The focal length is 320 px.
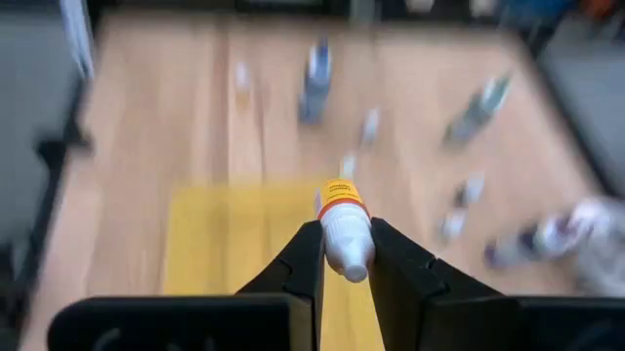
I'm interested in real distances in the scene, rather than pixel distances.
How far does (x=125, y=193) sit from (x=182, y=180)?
0.06 m

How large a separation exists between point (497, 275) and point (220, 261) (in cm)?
33.5

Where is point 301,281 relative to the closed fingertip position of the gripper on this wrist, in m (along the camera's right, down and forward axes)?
(-0.013, 0.002, -0.046)

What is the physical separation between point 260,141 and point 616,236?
0.45 m

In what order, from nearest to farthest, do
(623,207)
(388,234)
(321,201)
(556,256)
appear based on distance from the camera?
(388,234) < (321,201) < (556,256) < (623,207)

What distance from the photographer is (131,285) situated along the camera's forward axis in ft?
1.04

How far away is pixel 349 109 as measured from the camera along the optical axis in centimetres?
47.5

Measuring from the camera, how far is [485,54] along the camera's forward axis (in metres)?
0.60

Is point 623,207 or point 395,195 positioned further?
point 623,207

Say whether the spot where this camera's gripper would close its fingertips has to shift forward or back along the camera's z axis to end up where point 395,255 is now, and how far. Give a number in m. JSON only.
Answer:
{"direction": "back", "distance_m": 0.032}

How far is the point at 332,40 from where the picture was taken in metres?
0.54

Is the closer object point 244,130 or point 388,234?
point 388,234

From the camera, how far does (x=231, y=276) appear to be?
1.100 ft

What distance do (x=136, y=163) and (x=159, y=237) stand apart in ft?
0.33

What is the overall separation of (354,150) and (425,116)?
0.14 m

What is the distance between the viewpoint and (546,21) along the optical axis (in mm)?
597

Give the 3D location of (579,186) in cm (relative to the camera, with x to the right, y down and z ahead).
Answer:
(40.7, 1.5, 47.8)

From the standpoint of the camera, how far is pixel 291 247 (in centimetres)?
8.1

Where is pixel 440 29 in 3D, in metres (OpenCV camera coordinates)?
(0.243, -0.284, 0.600)

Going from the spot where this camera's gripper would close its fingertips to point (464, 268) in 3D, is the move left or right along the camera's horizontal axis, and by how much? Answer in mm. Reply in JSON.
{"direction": "right", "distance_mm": 173}

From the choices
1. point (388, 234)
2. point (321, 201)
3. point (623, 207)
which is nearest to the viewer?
point (388, 234)

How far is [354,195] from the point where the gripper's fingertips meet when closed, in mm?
13

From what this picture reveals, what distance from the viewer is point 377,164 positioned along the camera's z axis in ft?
1.43

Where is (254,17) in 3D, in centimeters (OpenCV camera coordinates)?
(-10.2, -27.2, 52.9)

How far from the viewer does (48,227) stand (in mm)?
329

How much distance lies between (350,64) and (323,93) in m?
0.15

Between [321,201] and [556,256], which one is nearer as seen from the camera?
[321,201]
